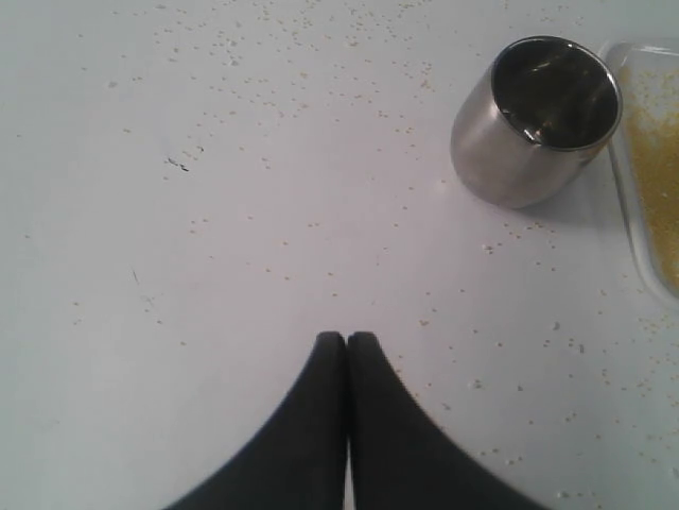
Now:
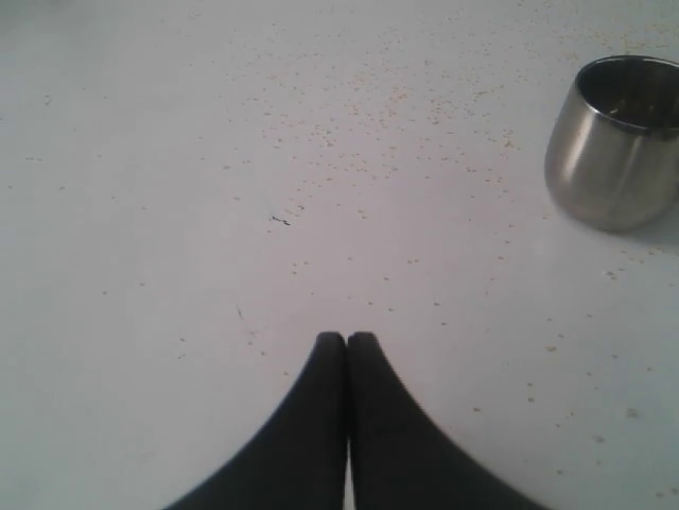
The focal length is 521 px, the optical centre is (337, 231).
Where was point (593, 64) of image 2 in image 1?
[515, 42]
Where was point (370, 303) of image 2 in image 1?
[268, 271]
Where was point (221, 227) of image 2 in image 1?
[111, 169]
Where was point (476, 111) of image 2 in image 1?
[398, 32]
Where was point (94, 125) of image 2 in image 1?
out of view
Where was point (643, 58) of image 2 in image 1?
[563, 42]
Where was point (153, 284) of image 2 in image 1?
[38, 238]
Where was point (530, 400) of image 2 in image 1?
[399, 372]
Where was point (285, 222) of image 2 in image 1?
[183, 167]
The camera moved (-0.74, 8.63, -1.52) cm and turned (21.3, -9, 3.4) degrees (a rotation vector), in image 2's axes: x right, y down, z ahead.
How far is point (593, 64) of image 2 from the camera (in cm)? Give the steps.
In image 1: (515, 42)
Lens distortion: small
With the camera's turn undone = (515, 42) rotated by (-21.3, 9, -3.4) degrees = (591, 226)
Shift in y = 226 − 64 = 162 px
Pixels from centre = 226 − 231 = -5 px
Depth = (focal length × move down − pixels from centre × move ahead) ÷ shift = (521 × 8.63 − (-5) × (-1.52)) ÷ 162 = (4496.23 − 7.6) ÷ 162 = 4488.63 ÷ 162 = 27.7 cm
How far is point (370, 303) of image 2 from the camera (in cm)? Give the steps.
In image 1: (268, 271)
Lens distortion: small
With the camera's turn undone = (268, 271) rotated by (-21.3, 9, -3.4) degrees = (357, 483)
Shift in y = 483 − 303 = 180 px
Pixels from centre = 483 − 231 = 252 px
Depth = (focal length × move down − pixels from centre × move ahead) ÷ shift = (521 × 8.63 − 252 × (-1.52)) ÷ 180 = (4496.23 − (-383.04)) ÷ 180 = 4879.27 ÷ 180 = 27.1 cm
